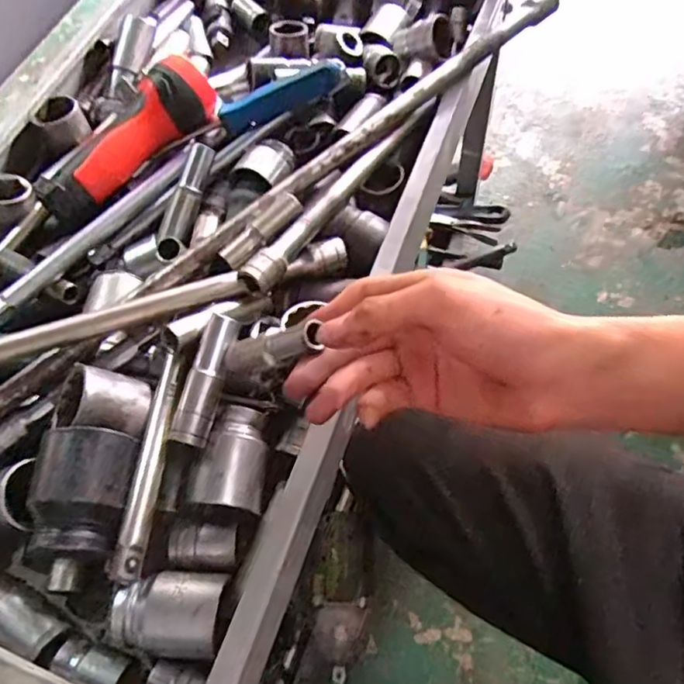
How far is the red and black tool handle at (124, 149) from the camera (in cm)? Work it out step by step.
Edges: (41, 202), (206, 75)
True span ≈ 15.5 cm
Span in the image = √((206 − 41)² + (202 − 75)²) = 208 px
Focal length ≈ 590 px
Depth = focal length × true span ÷ span in the image = 590 × 15.5 ÷ 208 = 44.0 cm
